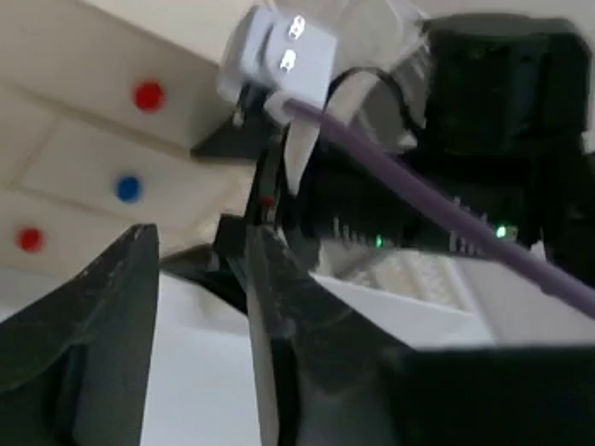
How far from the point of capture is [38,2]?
0.329 metres

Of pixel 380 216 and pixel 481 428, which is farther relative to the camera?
pixel 380 216

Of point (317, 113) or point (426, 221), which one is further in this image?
point (426, 221)

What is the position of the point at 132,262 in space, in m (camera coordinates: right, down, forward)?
(-0.029, 0.007, 0.115)

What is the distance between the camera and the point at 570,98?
0.972 ft

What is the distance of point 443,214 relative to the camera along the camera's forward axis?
11.89 inches

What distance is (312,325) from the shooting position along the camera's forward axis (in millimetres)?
89

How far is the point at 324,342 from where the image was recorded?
82 millimetres

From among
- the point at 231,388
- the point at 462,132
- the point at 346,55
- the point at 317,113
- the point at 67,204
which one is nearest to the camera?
the point at 317,113

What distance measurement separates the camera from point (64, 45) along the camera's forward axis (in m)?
0.355

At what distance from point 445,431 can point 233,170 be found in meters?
0.453

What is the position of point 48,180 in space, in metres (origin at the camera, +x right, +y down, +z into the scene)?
(-0.168, -0.029, 0.438)

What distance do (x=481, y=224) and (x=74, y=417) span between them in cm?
25.2

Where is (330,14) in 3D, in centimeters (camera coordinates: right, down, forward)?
(3.4, -21.4, 67.8)

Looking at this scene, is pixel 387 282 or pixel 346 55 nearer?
pixel 346 55

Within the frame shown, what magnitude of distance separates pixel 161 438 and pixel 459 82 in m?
0.355

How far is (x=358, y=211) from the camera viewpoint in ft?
1.102

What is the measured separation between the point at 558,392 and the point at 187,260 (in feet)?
1.145

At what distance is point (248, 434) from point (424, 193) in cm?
34.9

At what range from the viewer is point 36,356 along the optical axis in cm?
7.5

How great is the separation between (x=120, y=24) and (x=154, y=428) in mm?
308

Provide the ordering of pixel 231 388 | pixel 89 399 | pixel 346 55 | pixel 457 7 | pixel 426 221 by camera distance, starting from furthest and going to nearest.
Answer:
pixel 457 7 > pixel 346 55 > pixel 231 388 > pixel 426 221 > pixel 89 399

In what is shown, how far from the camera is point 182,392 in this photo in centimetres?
55.2
